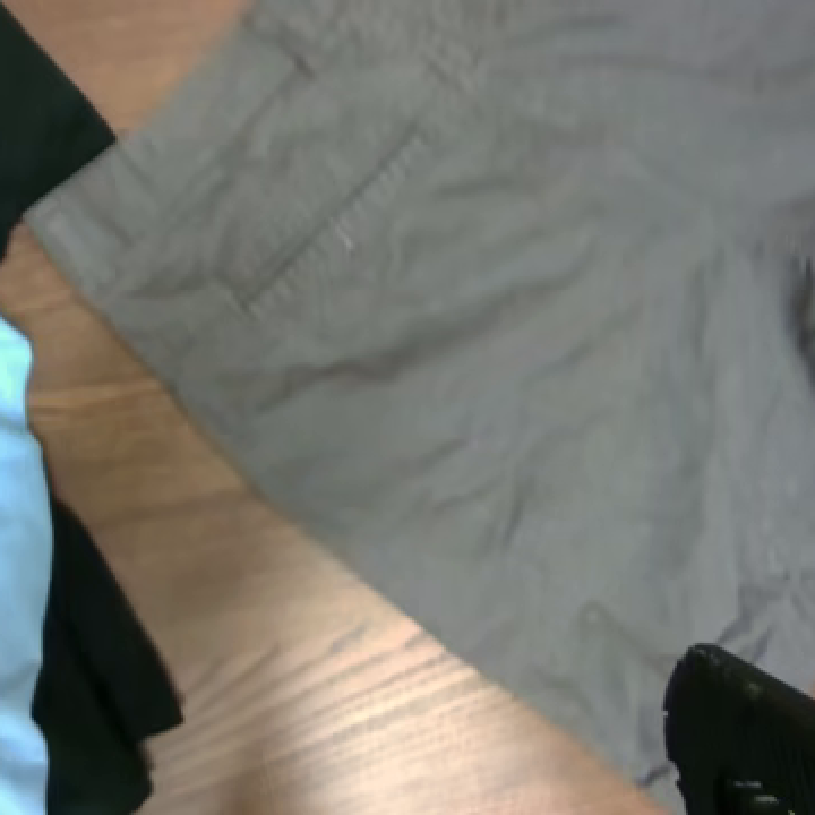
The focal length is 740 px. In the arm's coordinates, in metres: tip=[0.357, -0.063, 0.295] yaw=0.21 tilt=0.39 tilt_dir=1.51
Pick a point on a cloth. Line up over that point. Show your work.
Cloth: pixel (496, 241)
Spot straight below the gripper: (271, 426)
Gap right in the image ≈ 0.122 m
Gap up in the image ≈ 0.101 m
Image right, in the arm's axes = (cos(yaw), sin(yaw)) = (cos(0.21), sin(0.21)) = (0.978, 0.208)
Image up, in the arm's axes = (-sin(yaw), cos(yaw)) = (-0.208, 0.978)
Move = gap right × image right + gap up × image up = 0.122 × (0.978, 0.208) + 0.101 × (-0.208, 0.978) = (0.098, 0.124) m
New position = tip + move = (0.357, -0.063) + (0.098, 0.124) = (0.455, 0.061) m
Length of the move = √(0.098² + 0.124²) = 0.158 m
Lined up before moving (within 0.02 m)? 0.158 ≥ 0.02, so no
